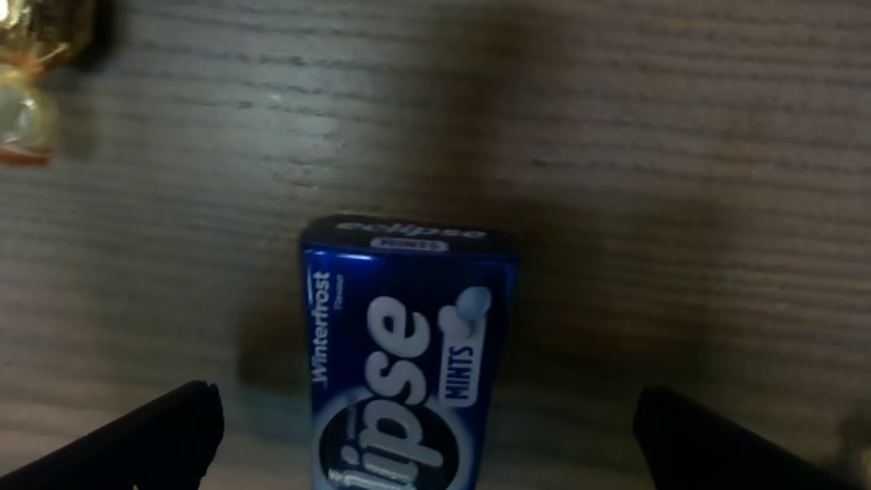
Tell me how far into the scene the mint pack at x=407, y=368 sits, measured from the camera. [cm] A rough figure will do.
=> The depth of the mint pack at x=407, y=368 is 8 cm.
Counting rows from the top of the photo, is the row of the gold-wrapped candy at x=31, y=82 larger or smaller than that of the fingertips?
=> The row number is smaller for the gold-wrapped candy at x=31, y=82.
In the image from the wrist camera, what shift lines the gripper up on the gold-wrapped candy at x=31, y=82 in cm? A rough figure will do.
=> Pointing the fingers straight at the gold-wrapped candy at x=31, y=82 calls for a shift of 8 cm to the left and 6 cm up.
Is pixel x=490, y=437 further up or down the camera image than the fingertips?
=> In the camera image, pixel x=490, y=437 appears further down.
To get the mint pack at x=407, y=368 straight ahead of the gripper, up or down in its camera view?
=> In this camera frame, the fingers aim at the mint pack at x=407, y=368 once they move up.
